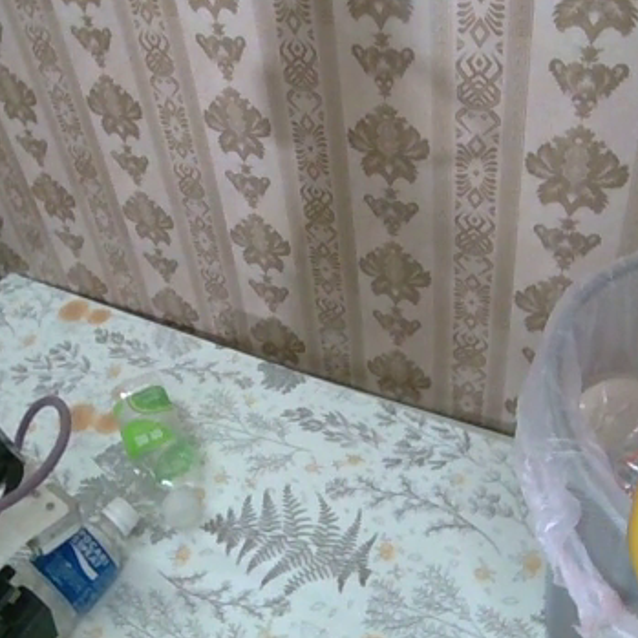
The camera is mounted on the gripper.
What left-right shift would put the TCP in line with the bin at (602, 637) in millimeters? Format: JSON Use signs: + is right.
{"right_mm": 165}
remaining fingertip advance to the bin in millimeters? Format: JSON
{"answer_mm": 162}
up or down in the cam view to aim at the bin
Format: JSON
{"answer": "down"}
